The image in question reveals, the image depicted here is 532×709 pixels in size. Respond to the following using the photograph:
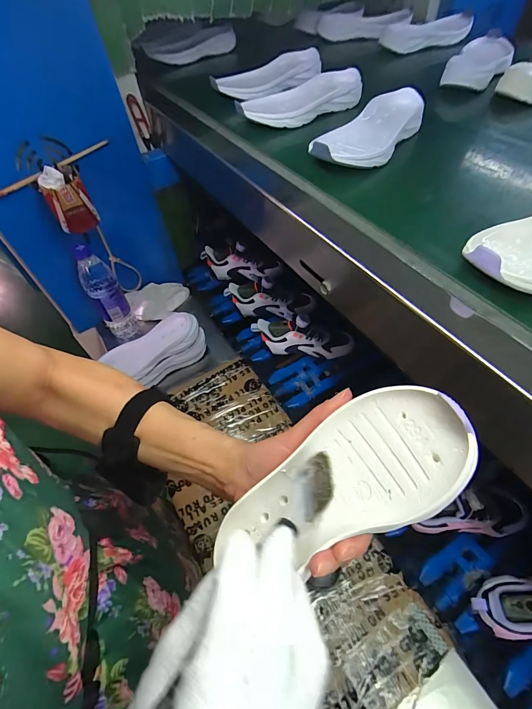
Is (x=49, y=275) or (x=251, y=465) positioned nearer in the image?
(x=251, y=465)

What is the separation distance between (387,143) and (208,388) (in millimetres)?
501

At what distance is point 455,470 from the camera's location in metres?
0.201

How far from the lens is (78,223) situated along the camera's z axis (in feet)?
1.951

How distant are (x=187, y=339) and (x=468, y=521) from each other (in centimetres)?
54.1

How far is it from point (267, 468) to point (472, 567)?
45.6 centimetres

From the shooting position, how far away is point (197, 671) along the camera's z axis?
15.4 cm

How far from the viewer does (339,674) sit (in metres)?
0.440

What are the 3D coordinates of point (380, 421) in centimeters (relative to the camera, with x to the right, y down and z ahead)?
(7.9, 4.6, 24.1)

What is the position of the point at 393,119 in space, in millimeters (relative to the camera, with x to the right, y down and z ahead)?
(173, -320, 478)

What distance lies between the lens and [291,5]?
2.307 feet

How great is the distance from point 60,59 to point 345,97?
444 millimetres

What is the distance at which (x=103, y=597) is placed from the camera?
29.5 cm

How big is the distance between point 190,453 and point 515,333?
0.286 meters

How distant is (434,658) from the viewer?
445 mm

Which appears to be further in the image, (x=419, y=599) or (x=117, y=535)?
(x=419, y=599)

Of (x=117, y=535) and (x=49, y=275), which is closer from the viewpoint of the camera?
(x=117, y=535)

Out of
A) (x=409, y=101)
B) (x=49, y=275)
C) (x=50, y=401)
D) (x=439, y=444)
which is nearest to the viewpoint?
(x=439, y=444)

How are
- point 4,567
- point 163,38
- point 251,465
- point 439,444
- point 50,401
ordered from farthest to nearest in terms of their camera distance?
1. point 163,38
2. point 50,401
3. point 251,465
4. point 439,444
5. point 4,567

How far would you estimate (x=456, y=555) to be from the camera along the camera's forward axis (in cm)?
53.9

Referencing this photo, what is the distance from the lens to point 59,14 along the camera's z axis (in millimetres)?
488

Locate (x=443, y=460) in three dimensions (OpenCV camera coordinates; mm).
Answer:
(106, 63, 209)

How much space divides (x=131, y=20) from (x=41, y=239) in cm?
38.4
